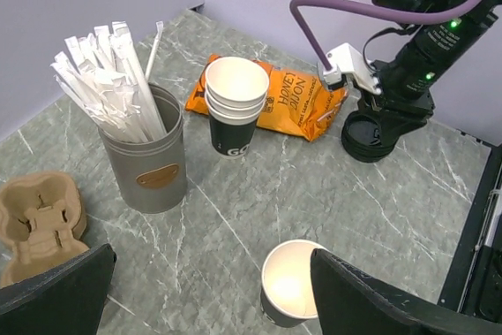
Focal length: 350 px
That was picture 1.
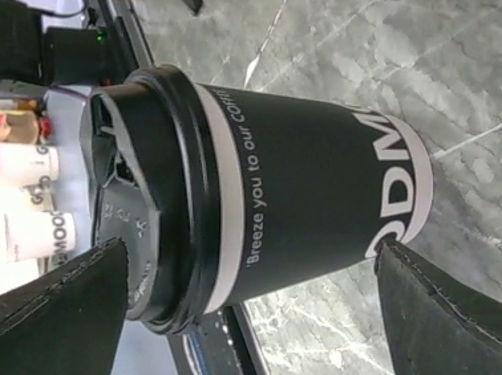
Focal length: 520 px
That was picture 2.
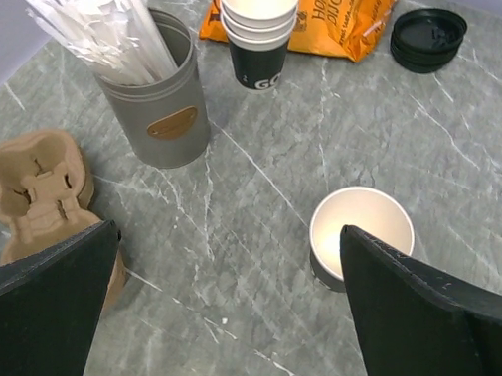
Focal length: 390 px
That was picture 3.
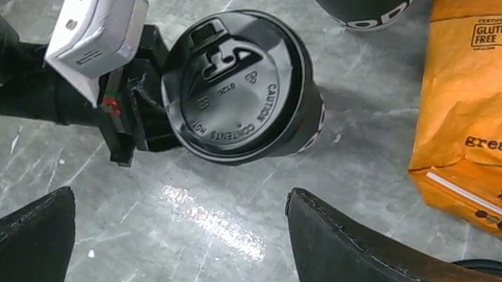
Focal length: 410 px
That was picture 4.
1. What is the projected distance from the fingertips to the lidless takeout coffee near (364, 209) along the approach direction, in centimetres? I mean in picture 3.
13.6
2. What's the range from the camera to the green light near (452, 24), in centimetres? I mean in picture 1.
35.5
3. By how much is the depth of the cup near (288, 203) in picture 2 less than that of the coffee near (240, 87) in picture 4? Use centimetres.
4.1
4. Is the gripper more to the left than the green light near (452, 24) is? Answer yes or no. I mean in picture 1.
Yes.
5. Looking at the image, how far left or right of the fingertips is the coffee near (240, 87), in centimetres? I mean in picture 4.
right: 2.7
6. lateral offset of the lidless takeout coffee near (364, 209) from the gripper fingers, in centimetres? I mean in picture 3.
right: 11.8
